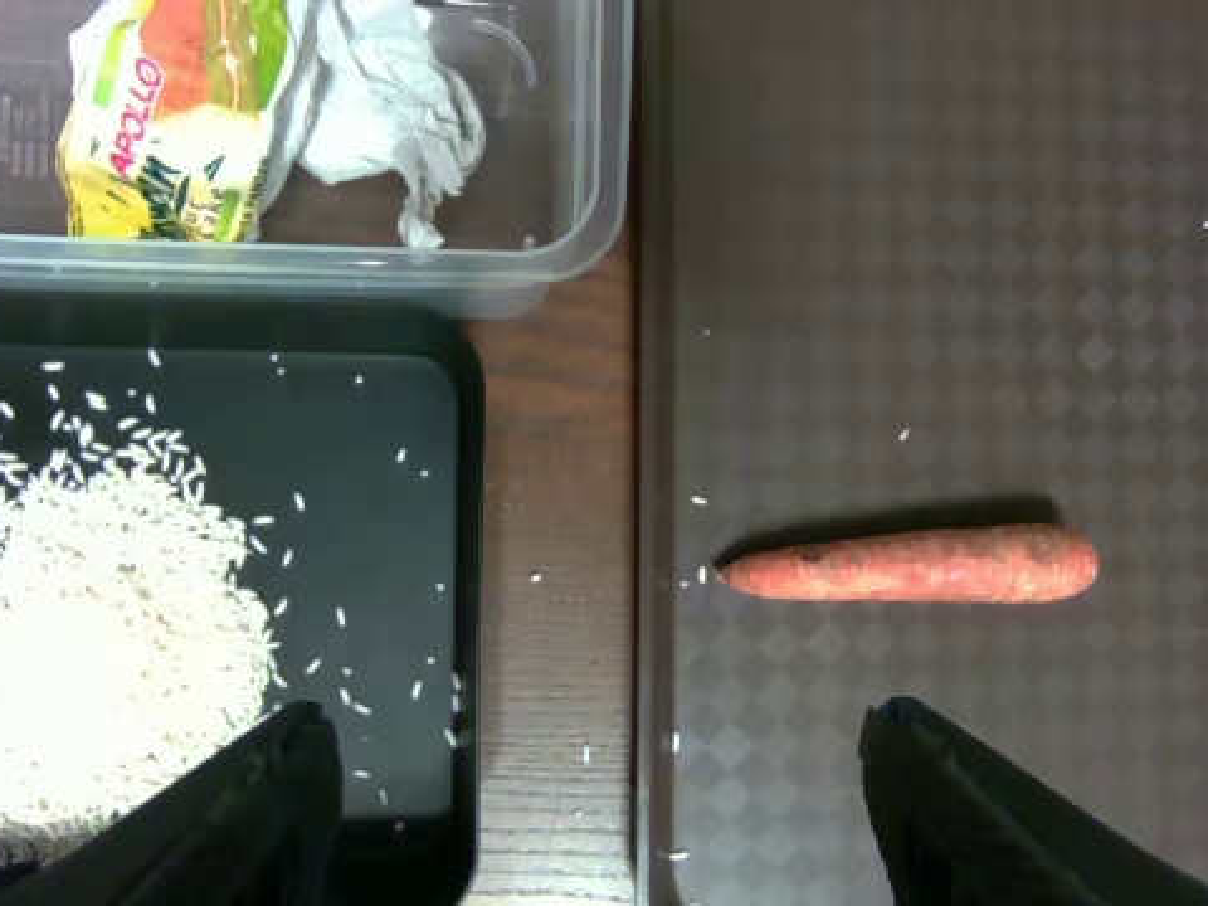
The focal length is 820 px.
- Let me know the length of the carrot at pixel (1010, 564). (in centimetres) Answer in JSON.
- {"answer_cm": 12.5}
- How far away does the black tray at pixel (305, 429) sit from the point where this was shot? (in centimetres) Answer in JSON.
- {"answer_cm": 27.3}
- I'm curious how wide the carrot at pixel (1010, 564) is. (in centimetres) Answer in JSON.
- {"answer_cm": 2.2}
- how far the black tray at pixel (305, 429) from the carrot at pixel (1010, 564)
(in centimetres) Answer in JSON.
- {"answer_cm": 24.0}
